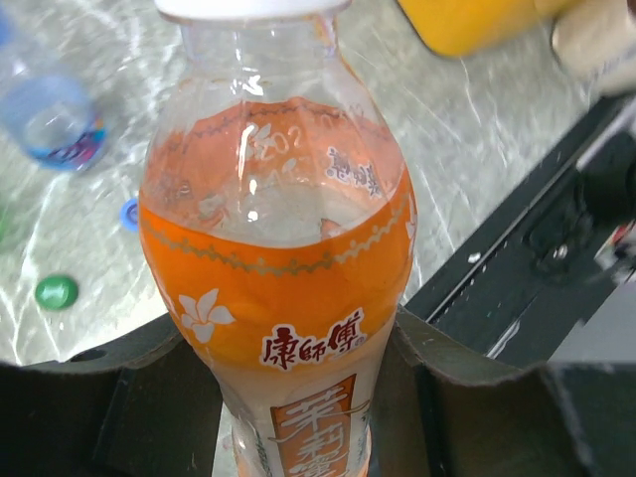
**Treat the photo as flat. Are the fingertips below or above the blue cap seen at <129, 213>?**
In the photo, the fingertips are below the blue cap seen at <129, 213>.

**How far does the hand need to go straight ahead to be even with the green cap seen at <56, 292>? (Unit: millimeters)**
90mm along the approach axis.

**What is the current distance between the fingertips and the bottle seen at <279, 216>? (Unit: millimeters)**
The gap is 90mm.

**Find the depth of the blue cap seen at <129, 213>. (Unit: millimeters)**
Looks like 353mm.

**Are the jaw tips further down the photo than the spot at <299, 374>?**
No.

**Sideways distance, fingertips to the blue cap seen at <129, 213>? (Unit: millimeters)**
About 167mm left, I think.

